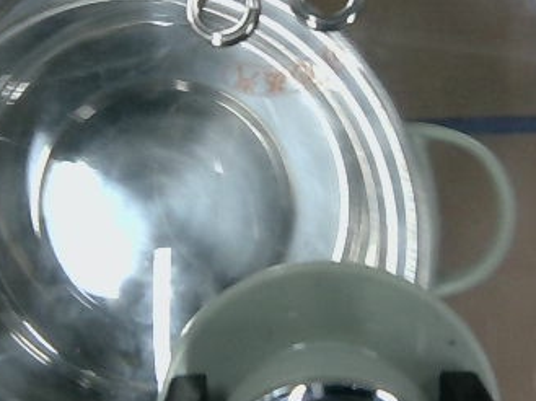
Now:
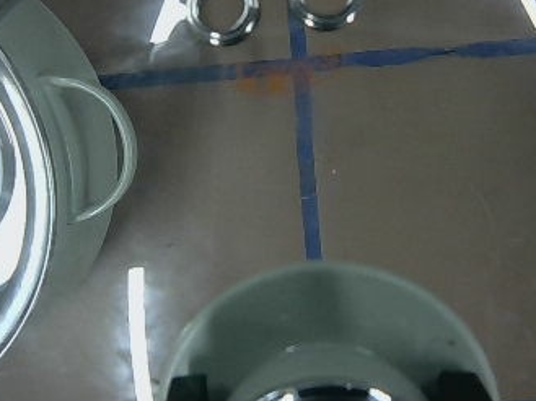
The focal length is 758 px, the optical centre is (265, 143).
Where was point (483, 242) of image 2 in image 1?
out of view
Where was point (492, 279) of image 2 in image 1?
out of view
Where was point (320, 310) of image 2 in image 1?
moved
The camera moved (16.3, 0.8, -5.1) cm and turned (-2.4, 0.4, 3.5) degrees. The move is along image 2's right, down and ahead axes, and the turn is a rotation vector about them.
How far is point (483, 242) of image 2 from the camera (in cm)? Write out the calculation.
Same point in image 1: out of view, so can't triangulate
Estimated depth ≈ 48.8 cm
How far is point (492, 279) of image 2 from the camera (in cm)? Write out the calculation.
Same point in image 1: out of view, so can't triangulate
Estimated depth ≈ 49.2 cm
